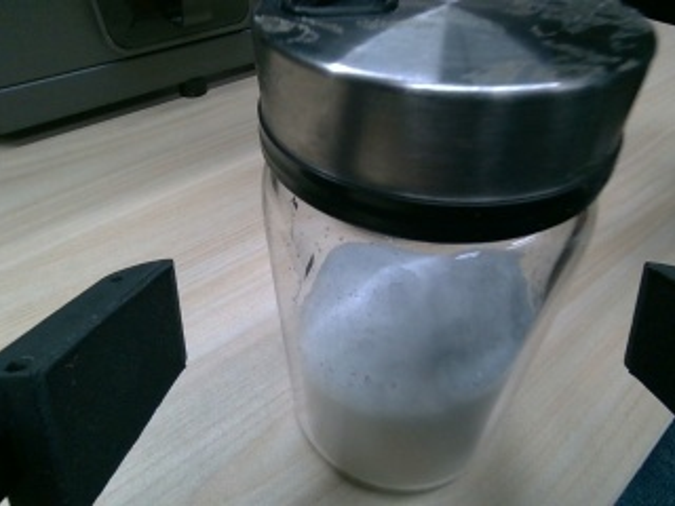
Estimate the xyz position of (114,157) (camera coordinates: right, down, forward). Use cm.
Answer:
(-10.4, -4.5, 22.0)

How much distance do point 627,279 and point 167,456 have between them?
0.156 metres

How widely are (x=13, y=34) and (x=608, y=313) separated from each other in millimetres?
276

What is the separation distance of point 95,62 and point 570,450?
0.272 metres

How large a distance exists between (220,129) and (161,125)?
0.032m

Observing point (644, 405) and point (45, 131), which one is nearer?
point (644, 405)

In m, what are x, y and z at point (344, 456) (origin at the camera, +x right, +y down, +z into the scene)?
(0.002, 0.046, 0.103)

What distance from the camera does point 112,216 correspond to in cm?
18.7

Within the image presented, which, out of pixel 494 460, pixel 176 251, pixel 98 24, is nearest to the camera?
pixel 494 460

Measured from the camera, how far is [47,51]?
8.97 inches

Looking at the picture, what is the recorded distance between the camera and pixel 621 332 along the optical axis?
0.140m

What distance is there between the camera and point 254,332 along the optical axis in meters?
0.144

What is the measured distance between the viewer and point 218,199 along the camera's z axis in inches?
7.63

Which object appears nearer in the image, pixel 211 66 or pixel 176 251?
pixel 176 251

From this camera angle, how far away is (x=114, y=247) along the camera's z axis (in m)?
0.173

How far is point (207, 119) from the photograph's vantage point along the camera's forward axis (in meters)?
0.250

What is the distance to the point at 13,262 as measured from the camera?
0.551 feet

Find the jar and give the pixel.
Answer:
(433, 254)
